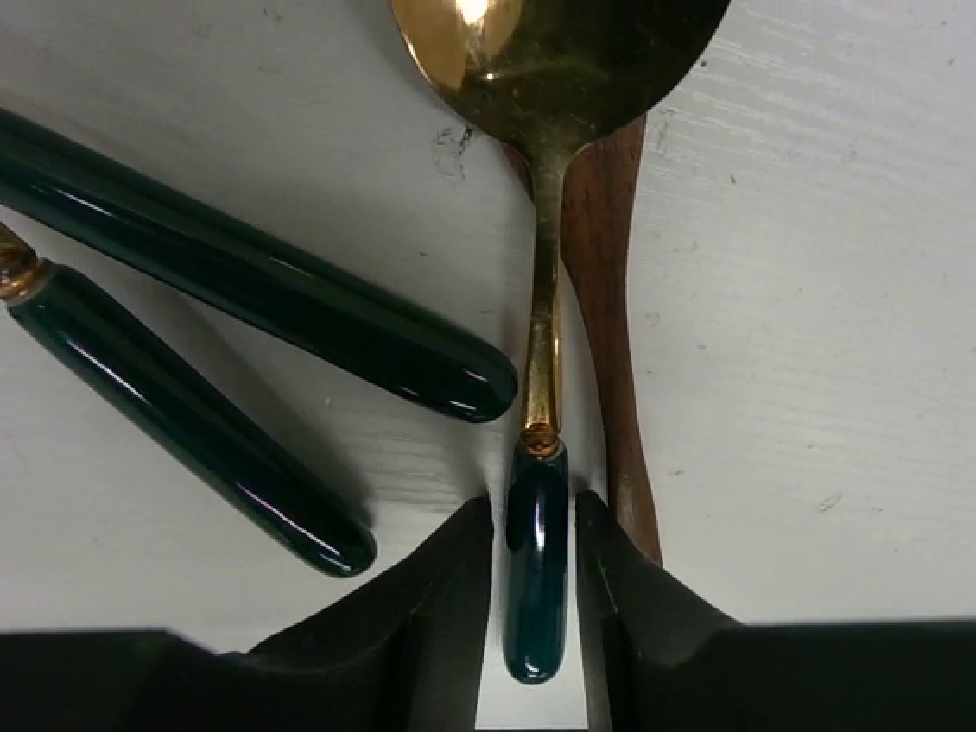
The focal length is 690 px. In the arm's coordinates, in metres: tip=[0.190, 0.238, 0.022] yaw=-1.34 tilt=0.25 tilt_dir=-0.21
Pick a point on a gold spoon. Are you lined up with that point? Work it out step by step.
Gold spoon: at (546, 73)
Going straight down, the gripper lands at: (532, 507)
Gap right in the picture ≈ 0.004 m
Gap up in the picture ≈ 0.087 m
Picture right, in the arm's axes = (cos(yaw), sin(yaw)) = (cos(-1.34), sin(-1.34)) = (0.229, -0.973)
Picture up, in the arm's axes = (-sin(yaw), cos(yaw)) = (0.973, 0.229)
Move = gap right · picture right + gap up · picture up = 0.004 · (0.229, -0.973) + 0.087 · (0.973, 0.229) = (0.086, 0.016) m
Target = tip + move = (0.190, 0.238) + (0.086, 0.016) = (0.276, 0.254) m
Distance to move = √(0.086² + 0.016²) = 0.087 m
Lined up (within 0.02 m)? 0.087 ≥ 0.02, so no
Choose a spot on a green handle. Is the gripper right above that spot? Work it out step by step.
Green handle: at (94, 199)
Going straight down, the gripper lands at: (532, 507)
Gap right in the picture ≈ -0.057 m
Gap up in the picture ≈ 0.076 m
Picture right, in the arm's axes = (cos(yaw), sin(yaw)) = (cos(-1.34), sin(-1.34)) = (0.229, -0.973)
Picture up, in the arm's axes = (-sin(yaw), cos(yaw)) = (0.973, 0.229)
Move = gap right · picture right + gap up · picture up = -0.057 · (0.229, -0.973) + 0.076 · (0.973, 0.229) = (0.061, 0.073) m
Target = tip + move = (0.190, 0.238) + (0.061, 0.073) = (0.251, 0.311) m
Distance to move = √(0.061² + 0.073²) = 0.095 m
Lined up (within 0.02 m)? 0.095 ≥ 0.02, so no
